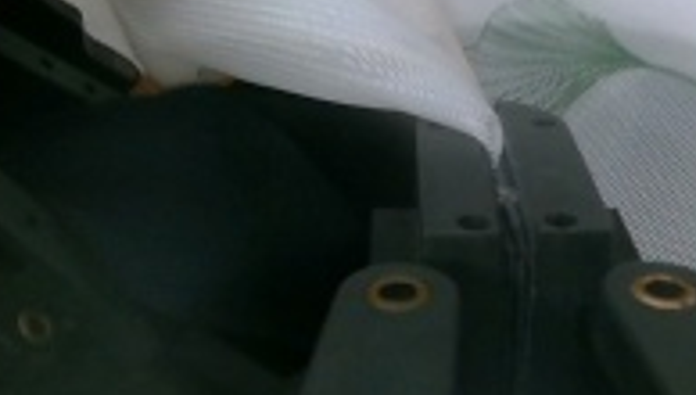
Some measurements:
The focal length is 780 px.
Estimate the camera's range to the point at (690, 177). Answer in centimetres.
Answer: 22.7
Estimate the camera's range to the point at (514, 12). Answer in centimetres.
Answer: 27.2
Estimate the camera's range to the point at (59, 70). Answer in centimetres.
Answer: 15.4
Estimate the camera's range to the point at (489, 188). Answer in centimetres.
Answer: 9.2
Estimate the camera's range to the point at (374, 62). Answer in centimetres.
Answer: 13.2
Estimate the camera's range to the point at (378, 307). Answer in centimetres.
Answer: 7.2
